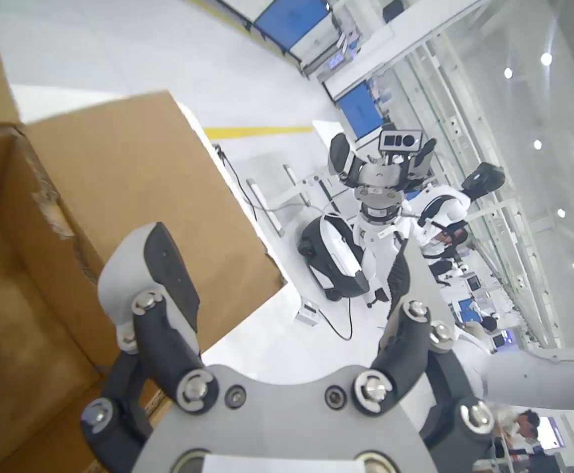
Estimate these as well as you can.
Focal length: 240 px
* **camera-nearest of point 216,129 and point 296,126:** Point 216,129.
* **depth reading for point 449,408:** 7 centimetres.
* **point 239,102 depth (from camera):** 235 centimetres.
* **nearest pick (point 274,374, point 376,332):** Point 274,374.
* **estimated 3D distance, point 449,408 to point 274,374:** 150 centimetres.
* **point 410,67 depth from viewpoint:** 502 centimetres.
